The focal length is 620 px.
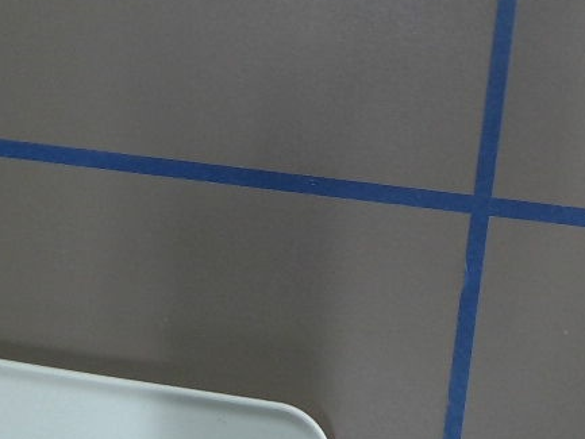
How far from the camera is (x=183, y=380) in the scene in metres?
0.353

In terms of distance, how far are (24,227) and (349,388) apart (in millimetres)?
206

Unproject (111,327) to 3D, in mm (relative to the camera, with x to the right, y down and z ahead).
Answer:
(-103, 62, 360)

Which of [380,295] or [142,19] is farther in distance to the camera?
[142,19]

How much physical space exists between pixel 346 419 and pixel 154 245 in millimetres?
146

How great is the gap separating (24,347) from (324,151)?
0.673 ft

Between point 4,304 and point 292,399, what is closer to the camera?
point 292,399

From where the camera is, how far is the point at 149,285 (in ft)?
1.175

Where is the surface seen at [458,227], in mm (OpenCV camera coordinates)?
(92, 4, 339)

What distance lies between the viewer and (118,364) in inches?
14.10

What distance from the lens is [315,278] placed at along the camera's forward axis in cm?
34.7

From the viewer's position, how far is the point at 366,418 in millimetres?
340

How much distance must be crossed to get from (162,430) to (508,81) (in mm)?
273

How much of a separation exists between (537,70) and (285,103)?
139 millimetres

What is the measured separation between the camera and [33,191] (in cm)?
36.9

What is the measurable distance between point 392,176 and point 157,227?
13.5 centimetres

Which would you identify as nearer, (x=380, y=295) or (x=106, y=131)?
(x=380, y=295)

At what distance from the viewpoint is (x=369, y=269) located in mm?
344

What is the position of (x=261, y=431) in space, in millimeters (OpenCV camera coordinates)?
(-17, 118, 343)

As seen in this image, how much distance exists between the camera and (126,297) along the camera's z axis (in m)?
0.359

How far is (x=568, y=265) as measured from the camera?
0.331 metres
